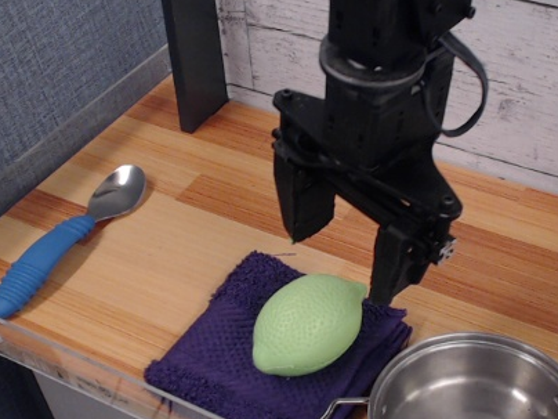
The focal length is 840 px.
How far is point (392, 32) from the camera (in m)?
0.29
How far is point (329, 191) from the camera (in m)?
0.40
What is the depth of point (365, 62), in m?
0.30
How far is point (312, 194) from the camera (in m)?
0.39
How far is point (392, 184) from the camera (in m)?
0.33
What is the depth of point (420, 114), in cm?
33.5
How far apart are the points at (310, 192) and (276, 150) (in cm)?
2.8
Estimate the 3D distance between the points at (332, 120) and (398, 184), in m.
0.04
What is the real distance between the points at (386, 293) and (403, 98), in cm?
8.5
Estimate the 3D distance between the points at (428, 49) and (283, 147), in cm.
8.0
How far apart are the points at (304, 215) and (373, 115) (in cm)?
8.8
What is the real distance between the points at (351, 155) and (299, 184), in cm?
4.6
